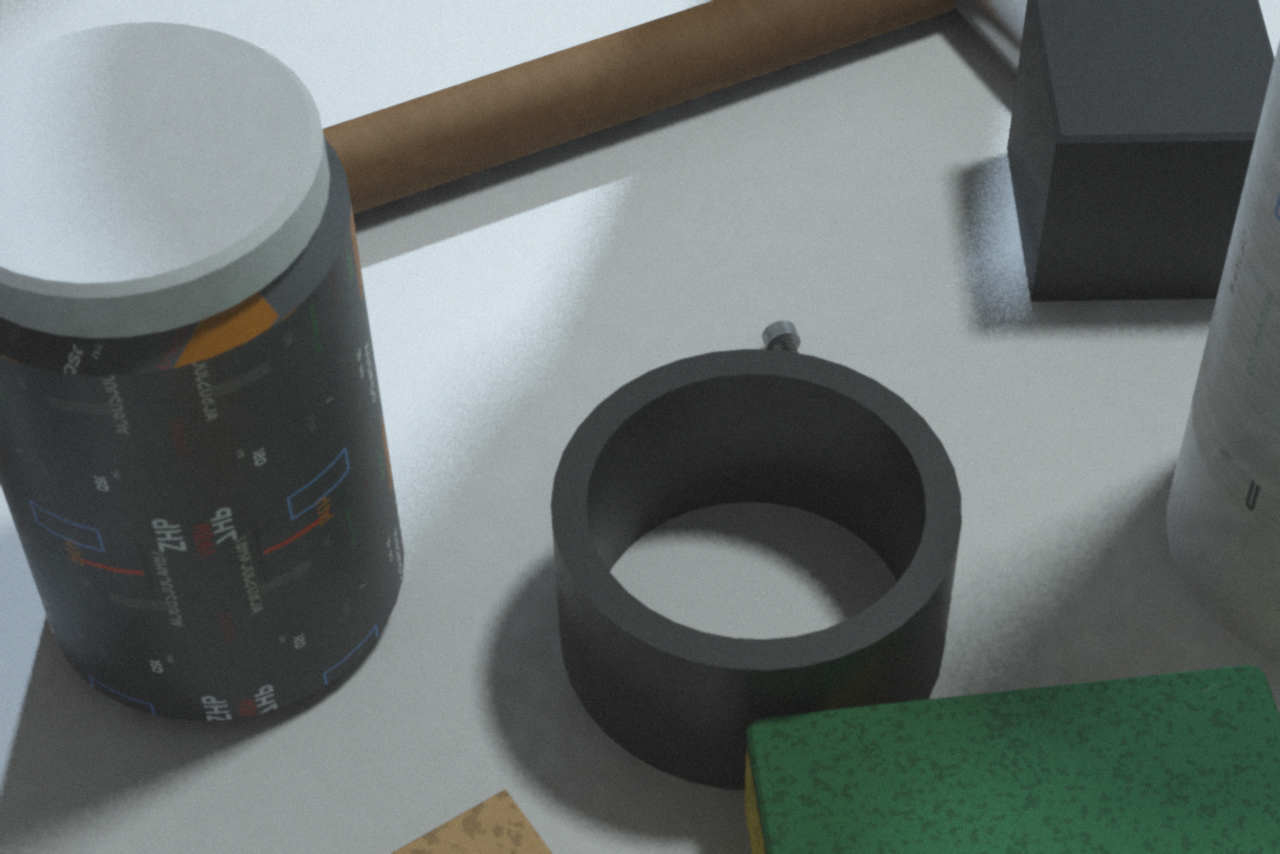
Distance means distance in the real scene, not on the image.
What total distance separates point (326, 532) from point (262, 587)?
0.018 m

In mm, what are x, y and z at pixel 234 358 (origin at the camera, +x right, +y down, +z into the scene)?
(-79, -13, 461)

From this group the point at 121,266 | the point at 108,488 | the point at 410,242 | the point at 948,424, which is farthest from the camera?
the point at 410,242

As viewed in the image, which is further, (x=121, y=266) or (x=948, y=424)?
(x=948, y=424)

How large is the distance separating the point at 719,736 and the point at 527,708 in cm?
5.4

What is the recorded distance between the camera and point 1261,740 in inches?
19.84

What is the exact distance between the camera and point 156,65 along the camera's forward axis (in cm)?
48.3

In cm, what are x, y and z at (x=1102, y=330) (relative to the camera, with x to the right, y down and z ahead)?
(12.2, -2.6, 62.7)

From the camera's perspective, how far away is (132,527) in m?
0.490

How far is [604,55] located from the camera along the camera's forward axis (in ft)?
2.179

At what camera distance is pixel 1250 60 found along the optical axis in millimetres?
606

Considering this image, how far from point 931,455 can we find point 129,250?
190 mm

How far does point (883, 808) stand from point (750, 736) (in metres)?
0.033

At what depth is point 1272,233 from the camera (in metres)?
0.484

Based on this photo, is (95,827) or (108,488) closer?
(108,488)

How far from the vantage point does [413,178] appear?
65.0cm

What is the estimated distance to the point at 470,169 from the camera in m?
0.659

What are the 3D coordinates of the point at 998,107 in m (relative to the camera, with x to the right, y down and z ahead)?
(0.104, -0.092, 0.685)

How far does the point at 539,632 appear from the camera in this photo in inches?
22.31

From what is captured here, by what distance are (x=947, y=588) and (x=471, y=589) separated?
12.0 centimetres

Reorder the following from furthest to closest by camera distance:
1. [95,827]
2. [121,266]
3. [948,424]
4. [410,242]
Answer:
[410,242]
[948,424]
[95,827]
[121,266]

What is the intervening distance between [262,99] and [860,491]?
7.07 inches

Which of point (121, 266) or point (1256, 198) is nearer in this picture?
point (121, 266)
